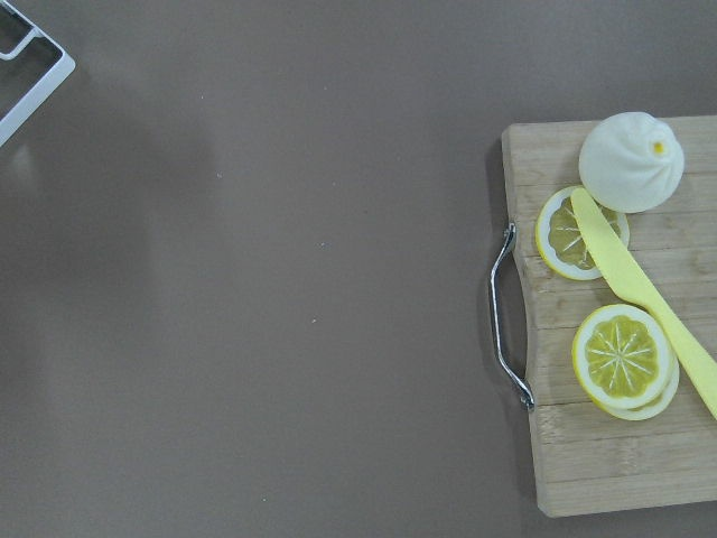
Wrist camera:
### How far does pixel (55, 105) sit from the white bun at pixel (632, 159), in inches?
Approx. 13.8 inches

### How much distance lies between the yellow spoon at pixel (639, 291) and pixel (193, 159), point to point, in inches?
Approx. 11.2 inches

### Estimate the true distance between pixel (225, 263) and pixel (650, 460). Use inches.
Approx. 11.1 inches

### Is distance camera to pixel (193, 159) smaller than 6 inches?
Nope

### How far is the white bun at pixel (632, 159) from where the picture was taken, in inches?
Approx. 11.5 inches

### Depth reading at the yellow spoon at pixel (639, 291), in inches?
Approx. 12.2 inches

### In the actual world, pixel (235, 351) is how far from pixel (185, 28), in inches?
Approx. 8.4 inches

